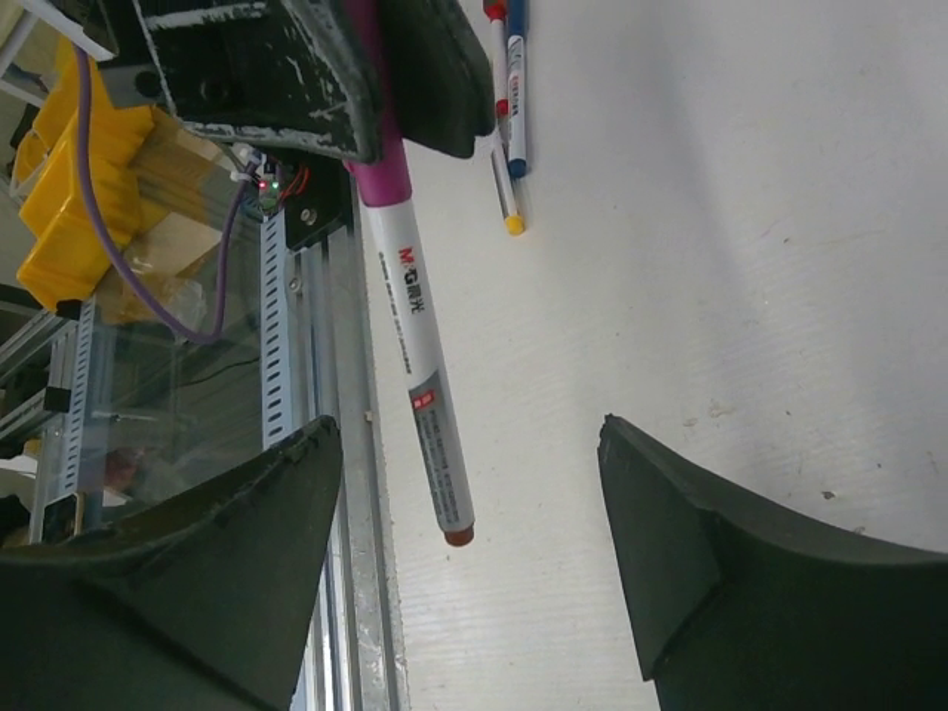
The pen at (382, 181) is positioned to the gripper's left.
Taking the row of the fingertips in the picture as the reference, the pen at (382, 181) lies above it.
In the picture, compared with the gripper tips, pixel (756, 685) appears lower.
